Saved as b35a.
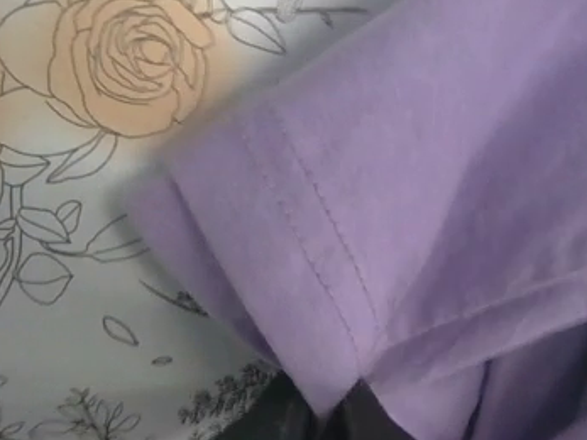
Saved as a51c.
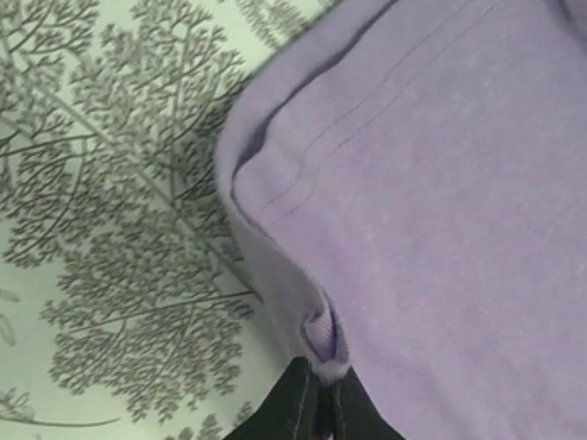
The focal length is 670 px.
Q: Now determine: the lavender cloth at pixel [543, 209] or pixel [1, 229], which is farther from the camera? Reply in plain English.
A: That's the lavender cloth at pixel [543, 209].
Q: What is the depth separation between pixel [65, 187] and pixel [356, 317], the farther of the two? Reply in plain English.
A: 3.5 cm, approximately.
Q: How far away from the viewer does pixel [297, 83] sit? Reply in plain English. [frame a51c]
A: About 18.3 cm.
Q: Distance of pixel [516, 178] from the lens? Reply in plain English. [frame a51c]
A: 21.7 cm.
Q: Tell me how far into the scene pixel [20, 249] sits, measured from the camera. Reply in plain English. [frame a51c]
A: It's roughly 17.2 cm from the lens.
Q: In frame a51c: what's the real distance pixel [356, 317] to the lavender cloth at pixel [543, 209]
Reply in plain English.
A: Around 7.6 cm.
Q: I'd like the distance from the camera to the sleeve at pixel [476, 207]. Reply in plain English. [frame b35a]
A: The depth is 14.1 cm.
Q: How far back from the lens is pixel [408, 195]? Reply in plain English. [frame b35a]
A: The camera is 13.2 cm from pixel [408, 195].
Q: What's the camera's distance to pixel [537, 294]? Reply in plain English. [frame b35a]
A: Roughly 13.9 cm.
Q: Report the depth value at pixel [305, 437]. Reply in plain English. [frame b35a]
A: 12.2 cm or so.
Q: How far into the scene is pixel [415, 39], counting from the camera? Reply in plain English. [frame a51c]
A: Roughly 19.2 cm from the viewpoint.
